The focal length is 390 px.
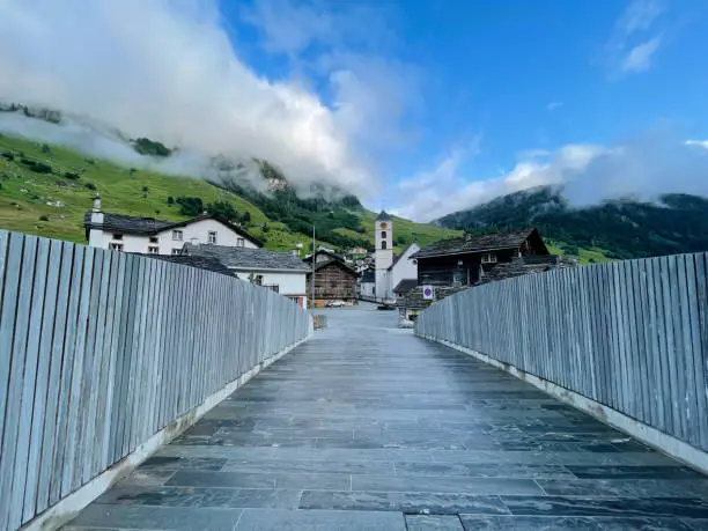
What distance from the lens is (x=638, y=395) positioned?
3.46 meters

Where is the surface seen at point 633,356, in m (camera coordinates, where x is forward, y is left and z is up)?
(3.51, -2.49, -0.81)

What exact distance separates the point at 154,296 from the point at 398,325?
85.7ft

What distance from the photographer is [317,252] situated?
212 feet

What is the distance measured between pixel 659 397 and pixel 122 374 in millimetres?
4106

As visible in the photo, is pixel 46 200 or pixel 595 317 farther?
pixel 46 200

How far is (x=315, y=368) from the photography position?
7582 millimetres

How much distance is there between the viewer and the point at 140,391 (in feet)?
9.67

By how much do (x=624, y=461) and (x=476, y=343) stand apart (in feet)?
20.4

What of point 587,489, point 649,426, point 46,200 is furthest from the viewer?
point 46,200

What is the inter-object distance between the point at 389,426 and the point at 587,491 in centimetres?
178

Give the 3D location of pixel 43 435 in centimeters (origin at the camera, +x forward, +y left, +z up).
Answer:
(201, 158, -87)

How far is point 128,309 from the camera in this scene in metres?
2.80

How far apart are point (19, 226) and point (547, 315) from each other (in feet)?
222

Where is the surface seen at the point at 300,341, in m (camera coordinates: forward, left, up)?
(13.12, 1.79, -2.55)

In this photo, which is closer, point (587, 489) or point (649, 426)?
point (587, 489)

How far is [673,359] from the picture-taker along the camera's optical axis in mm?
3043

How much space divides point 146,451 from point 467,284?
117 ft

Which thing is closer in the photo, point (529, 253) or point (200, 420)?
point (200, 420)

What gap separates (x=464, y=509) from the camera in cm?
235

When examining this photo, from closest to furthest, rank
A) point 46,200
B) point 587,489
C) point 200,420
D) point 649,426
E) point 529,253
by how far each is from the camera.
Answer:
point 587,489, point 649,426, point 200,420, point 529,253, point 46,200

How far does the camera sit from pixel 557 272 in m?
5.13

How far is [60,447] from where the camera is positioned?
6.98 feet
